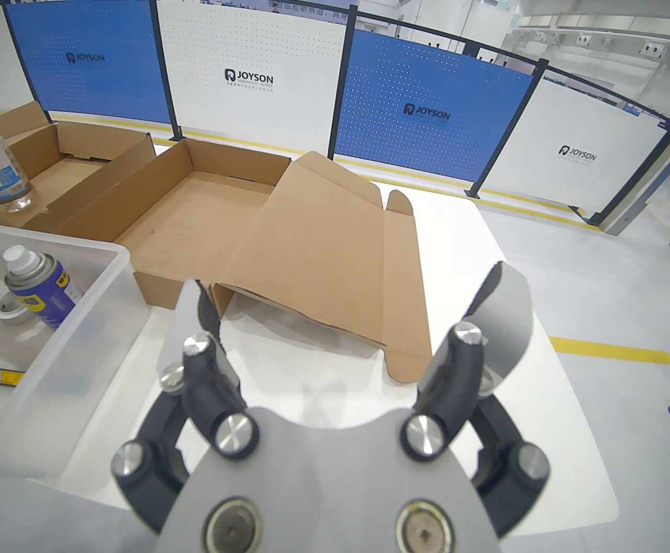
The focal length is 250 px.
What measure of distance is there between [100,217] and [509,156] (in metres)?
2.768

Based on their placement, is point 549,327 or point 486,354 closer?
point 486,354

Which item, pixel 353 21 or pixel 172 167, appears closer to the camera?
pixel 172 167

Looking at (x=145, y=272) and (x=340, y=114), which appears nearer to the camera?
(x=145, y=272)

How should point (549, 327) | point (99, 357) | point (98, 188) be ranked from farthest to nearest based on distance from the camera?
point (549, 327), point (98, 188), point (99, 357)

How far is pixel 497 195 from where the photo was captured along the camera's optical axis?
8.005 ft

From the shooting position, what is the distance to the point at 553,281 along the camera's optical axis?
165.3 cm

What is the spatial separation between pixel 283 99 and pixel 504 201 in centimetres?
223.3

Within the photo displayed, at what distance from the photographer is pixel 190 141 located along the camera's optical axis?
1.529 feet

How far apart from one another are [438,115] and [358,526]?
2525mm

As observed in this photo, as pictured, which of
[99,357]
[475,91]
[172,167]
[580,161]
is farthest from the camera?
[580,161]

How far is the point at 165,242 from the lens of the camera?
366 mm

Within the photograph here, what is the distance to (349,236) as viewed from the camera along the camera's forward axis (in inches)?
15.59

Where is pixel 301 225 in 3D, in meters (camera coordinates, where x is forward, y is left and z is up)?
(0.361, 0.047, 0.058)

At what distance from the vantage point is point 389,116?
2095 millimetres

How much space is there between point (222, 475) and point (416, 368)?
0.894 ft

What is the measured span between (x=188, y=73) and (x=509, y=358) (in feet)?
9.256

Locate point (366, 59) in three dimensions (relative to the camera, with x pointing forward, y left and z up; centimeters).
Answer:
(183.0, -24.1, 155.6)

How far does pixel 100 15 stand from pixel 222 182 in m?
2.711

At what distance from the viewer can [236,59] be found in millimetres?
1897

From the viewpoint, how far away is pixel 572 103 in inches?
70.23

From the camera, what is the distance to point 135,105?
220.0 centimetres

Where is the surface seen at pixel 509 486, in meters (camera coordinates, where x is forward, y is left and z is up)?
(0.056, -0.042, -0.054)
